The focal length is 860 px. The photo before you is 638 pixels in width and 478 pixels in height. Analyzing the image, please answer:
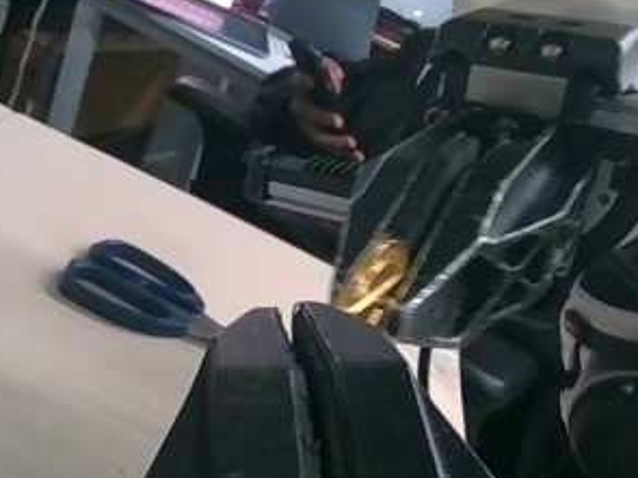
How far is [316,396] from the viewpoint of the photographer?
7.6 cm

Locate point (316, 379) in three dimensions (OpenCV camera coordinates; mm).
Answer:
(0, 13, 78)

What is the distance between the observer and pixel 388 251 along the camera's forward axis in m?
0.124

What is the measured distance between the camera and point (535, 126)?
167mm

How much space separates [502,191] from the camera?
14.2cm

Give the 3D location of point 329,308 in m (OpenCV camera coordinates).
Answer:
(0.001, 0.007, 0.093)

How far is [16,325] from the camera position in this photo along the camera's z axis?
1.314ft

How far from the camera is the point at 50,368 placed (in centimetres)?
38.3

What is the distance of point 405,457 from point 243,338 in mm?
23

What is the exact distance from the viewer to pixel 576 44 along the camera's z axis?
0.171 m

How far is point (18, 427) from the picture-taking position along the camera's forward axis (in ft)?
1.101

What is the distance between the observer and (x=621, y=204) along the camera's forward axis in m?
0.187

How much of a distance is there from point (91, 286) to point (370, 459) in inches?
16.36

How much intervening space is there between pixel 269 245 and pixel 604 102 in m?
0.473

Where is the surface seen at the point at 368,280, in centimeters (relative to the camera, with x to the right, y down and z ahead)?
(0.7, 0.6, 12.1)
